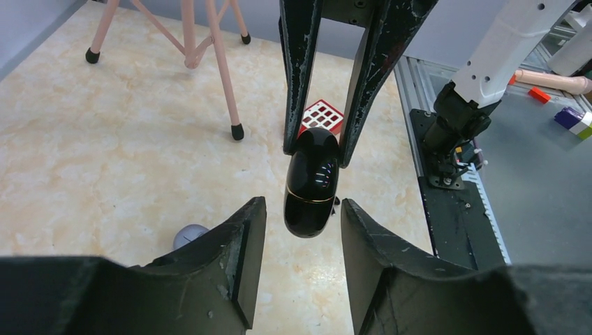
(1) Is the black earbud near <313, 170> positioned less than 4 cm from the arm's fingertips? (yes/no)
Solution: Yes.
